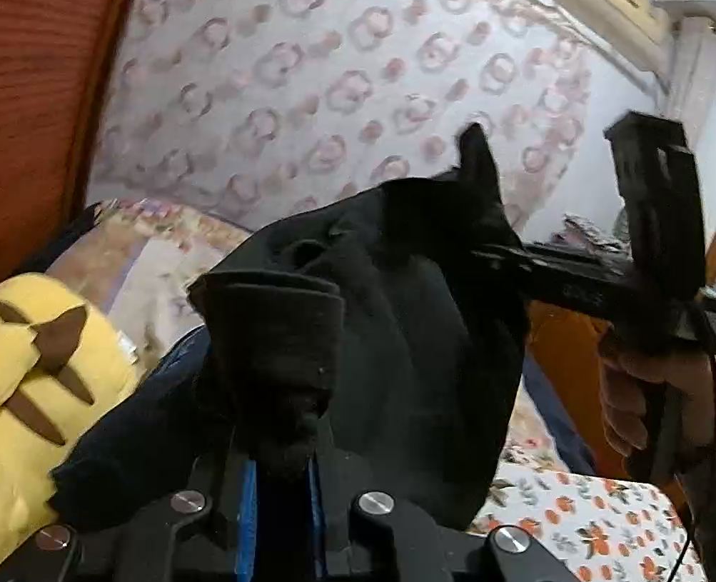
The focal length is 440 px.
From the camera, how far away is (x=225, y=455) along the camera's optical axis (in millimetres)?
88

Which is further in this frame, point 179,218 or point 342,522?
point 179,218

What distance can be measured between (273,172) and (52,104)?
4.050 ft

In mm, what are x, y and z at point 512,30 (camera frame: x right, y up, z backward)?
(760, 1189, -1689)

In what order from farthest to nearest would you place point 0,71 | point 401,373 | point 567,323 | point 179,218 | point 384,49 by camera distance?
point 567,323, point 384,49, point 179,218, point 0,71, point 401,373

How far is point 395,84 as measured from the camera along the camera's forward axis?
5.781 ft

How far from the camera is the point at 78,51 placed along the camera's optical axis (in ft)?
2.149

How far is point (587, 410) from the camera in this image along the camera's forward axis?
162.1 cm

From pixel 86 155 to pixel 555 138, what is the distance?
199.1 centimetres

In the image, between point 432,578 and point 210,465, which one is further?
point 210,465

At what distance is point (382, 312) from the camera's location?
17.6cm

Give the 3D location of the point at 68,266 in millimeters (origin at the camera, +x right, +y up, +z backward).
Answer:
(-549, 54, -711)

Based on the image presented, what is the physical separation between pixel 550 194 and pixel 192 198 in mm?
1740

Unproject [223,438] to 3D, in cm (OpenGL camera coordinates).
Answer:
(-3.0, -3.4, -9.4)

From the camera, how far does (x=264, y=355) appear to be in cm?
9.5

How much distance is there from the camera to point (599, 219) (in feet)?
7.143

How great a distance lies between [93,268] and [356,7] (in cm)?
152.3

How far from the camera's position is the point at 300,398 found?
98 mm

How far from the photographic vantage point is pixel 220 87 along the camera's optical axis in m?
1.650

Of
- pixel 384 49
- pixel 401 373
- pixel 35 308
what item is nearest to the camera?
pixel 401 373

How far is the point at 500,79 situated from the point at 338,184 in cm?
92.3

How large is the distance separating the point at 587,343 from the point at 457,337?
1862mm
